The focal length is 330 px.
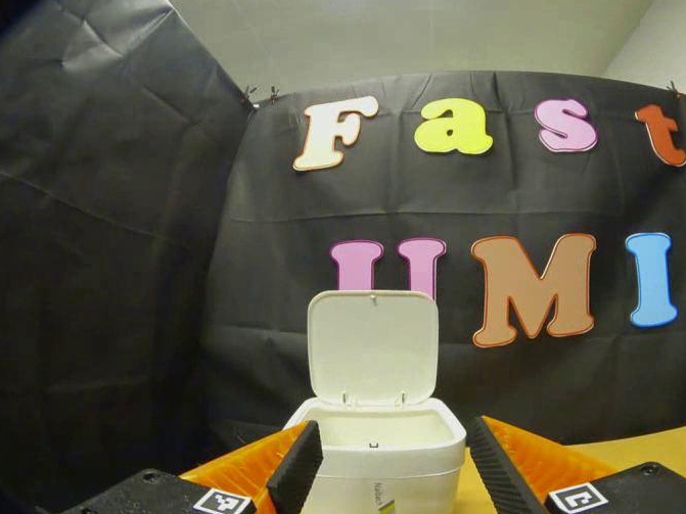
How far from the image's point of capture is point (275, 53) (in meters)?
1.885

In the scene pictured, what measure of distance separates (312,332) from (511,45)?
228.9cm

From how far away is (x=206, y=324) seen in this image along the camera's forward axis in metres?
0.915

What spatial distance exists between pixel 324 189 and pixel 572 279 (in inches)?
29.22

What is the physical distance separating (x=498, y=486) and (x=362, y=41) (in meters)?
2.402

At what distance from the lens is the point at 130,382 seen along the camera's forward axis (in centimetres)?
57.0

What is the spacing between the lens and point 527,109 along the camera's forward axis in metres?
0.770

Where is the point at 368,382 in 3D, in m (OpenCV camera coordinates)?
(0.033, 0.211, 0.446)

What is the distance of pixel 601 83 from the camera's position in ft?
2.160

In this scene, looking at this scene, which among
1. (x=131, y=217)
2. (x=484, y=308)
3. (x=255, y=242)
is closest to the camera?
(x=131, y=217)

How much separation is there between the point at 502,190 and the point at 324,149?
1.816 feet

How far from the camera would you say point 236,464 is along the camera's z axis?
9.4cm

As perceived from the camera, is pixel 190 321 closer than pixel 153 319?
No

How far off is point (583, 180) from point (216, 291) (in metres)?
1.113

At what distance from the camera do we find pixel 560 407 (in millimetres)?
621

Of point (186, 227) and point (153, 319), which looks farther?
point (186, 227)

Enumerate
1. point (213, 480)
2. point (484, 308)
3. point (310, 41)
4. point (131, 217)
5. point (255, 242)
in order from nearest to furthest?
point (213, 480) < point (131, 217) < point (484, 308) < point (255, 242) < point (310, 41)

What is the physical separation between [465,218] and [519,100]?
0.495 metres

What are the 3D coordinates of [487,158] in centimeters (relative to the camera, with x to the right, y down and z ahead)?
(39.0, -31.6, 79.7)

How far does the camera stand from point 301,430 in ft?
0.441

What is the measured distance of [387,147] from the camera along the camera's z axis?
0.903m

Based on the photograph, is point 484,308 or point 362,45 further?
point 362,45

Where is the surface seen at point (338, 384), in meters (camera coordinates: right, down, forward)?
(-0.011, 0.214, 0.448)
